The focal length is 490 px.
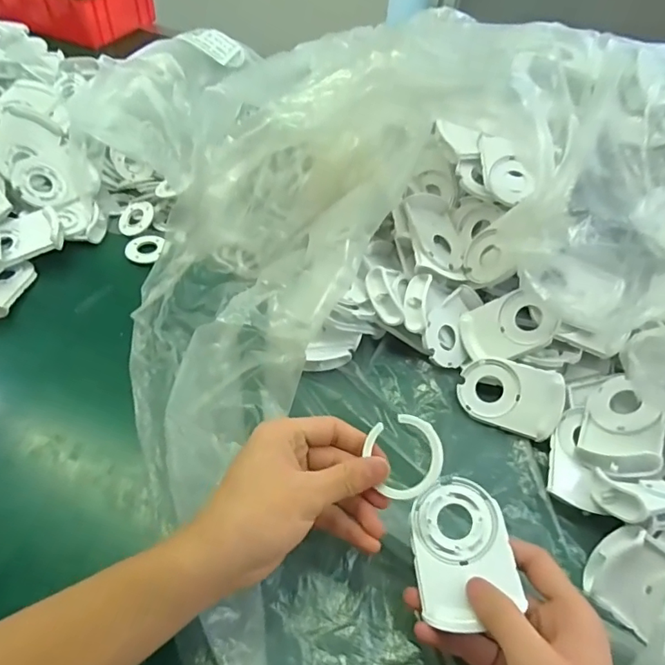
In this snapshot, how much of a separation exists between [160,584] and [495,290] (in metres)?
0.37

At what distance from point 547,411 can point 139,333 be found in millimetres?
359

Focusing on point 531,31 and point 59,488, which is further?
point 531,31

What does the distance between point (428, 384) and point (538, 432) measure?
0.10 metres

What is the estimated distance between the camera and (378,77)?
403 mm

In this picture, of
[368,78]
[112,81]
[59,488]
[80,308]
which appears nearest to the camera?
[59,488]

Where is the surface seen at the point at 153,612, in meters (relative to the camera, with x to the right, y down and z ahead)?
(-0.093, 0.145, 0.255)

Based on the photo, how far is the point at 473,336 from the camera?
1.489ft

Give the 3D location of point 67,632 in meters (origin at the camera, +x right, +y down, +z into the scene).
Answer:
(-0.130, 0.147, 0.243)

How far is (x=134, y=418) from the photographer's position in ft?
1.30

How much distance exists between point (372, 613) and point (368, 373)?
0.19 m

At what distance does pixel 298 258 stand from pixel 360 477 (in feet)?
0.71

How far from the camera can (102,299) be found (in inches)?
19.67

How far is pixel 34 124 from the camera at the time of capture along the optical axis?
548mm

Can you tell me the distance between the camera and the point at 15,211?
54.2 cm

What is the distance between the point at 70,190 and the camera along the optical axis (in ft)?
1.84

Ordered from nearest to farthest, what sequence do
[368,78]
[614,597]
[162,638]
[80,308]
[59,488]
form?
[162,638] < [614,597] < [59,488] < [368,78] < [80,308]

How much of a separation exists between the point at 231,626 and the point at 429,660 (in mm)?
121

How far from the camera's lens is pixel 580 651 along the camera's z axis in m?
0.24

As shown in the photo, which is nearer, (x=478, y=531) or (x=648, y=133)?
(x=478, y=531)

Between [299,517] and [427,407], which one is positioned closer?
[299,517]

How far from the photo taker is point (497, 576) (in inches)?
10.97

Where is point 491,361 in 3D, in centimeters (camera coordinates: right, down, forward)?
(14.0, 2.6, 43.1)
